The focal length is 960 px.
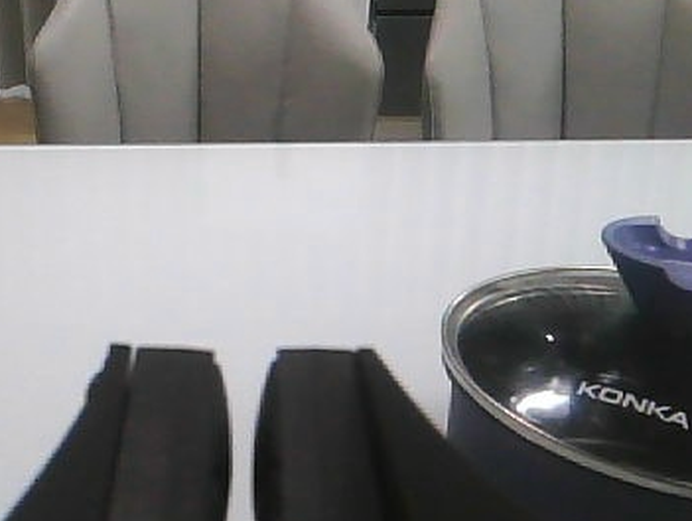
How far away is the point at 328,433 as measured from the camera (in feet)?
0.321

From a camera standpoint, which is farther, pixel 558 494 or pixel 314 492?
pixel 558 494

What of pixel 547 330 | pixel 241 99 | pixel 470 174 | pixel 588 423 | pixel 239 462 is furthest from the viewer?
pixel 241 99

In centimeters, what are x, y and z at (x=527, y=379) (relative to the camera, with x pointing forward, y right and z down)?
(37.4, 6.7, 4.4)

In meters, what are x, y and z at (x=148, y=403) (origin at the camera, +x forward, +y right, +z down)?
(0.097, -0.020, 0.014)

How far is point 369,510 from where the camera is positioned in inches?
3.53

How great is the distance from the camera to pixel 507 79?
1393 millimetres

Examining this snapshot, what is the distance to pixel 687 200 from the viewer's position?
2.762 ft

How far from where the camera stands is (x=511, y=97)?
140.2 cm

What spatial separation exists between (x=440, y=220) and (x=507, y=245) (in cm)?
6.3

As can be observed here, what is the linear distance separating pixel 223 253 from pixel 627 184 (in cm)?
38.6

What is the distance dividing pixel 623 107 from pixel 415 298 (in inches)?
35.43

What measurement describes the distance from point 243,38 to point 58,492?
1323 millimetres

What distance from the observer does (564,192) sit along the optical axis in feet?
2.764

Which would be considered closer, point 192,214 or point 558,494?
point 558,494

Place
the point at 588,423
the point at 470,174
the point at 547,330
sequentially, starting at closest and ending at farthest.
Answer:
1. the point at 588,423
2. the point at 547,330
3. the point at 470,174

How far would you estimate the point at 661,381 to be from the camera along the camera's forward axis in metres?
0.355

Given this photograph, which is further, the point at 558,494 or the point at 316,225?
the point at 316,225

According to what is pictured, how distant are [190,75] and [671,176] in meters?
0.718

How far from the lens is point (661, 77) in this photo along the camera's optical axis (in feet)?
4.621

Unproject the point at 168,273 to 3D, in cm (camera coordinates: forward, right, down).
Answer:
(64.6, -11.9, 0.9)

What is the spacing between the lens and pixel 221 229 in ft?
2.369

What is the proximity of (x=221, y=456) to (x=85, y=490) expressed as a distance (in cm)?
1.5
